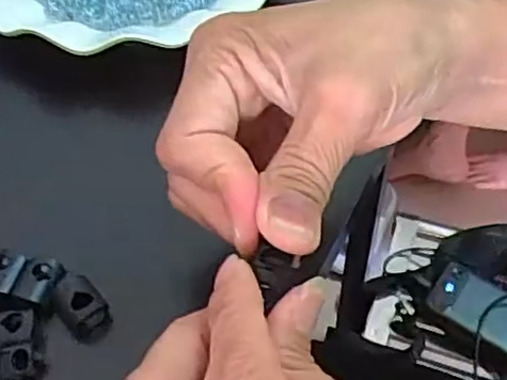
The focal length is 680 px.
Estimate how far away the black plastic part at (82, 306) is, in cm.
25.7
